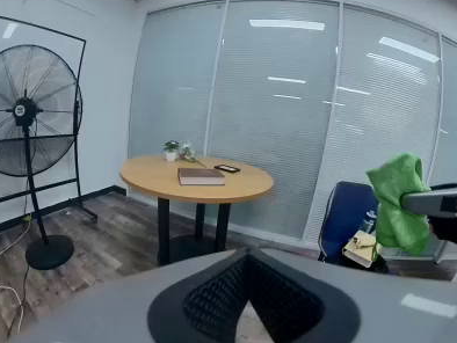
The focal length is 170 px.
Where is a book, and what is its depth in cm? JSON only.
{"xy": [200, 176], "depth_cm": 81.7}
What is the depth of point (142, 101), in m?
1.732
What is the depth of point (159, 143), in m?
1.757
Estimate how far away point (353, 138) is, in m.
1.373
